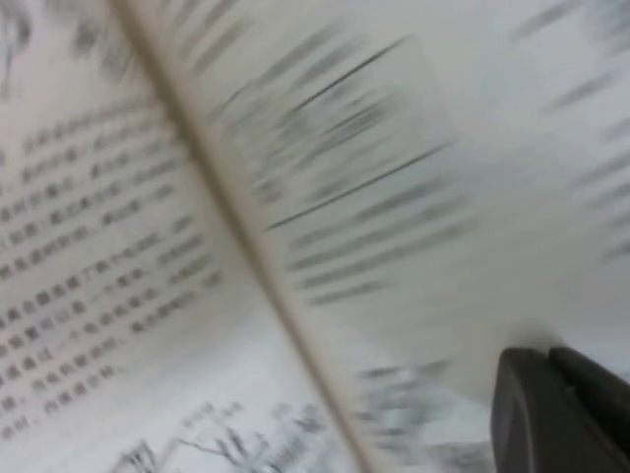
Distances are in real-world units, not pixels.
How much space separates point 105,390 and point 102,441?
0.012 meters

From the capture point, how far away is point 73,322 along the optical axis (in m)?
0.151

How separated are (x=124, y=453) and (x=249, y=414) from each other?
0.035 m

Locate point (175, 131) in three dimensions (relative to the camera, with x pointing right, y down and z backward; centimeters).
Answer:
(-4.0, -3.3, -17.4)

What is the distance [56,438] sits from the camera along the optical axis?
0.478 feet

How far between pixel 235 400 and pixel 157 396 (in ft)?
0.073

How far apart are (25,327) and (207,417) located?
0.053 metres

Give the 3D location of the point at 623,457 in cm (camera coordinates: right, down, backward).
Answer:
(3.9, 2.7, -7.6)

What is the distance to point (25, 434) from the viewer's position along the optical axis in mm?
143

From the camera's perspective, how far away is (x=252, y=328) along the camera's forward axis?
173mm

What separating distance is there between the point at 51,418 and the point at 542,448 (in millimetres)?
117

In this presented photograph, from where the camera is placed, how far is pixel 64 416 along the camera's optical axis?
147mm

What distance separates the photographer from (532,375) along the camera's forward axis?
9.8 cm

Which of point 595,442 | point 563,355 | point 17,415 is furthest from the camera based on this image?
point 17,415

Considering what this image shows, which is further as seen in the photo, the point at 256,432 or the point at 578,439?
the point at 256,432

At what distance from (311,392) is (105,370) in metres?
0.060

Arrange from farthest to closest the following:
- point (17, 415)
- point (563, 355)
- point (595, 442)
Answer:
point (17, 415) → point (563, 355) → point (595, 442)

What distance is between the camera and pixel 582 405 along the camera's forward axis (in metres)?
0.090

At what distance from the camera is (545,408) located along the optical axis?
0.287 ft

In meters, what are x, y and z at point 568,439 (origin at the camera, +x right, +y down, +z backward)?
(0.034, 0.026, -0.079)

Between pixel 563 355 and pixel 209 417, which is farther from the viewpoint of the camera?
pixel 209 417

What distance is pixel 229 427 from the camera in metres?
0.167
